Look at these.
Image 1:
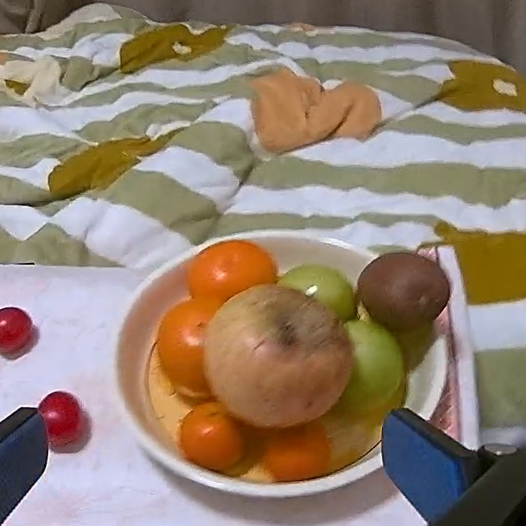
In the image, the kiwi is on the right.
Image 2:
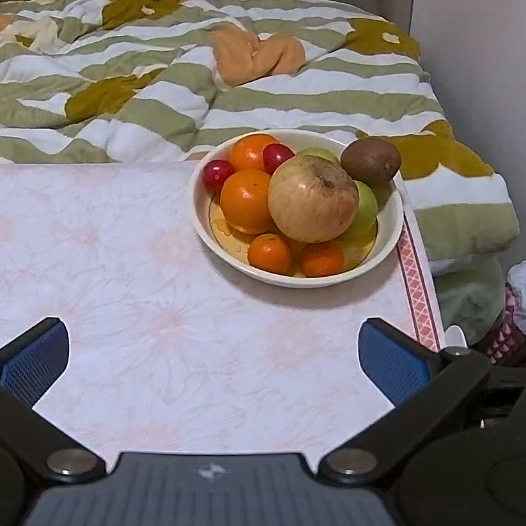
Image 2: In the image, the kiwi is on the right.
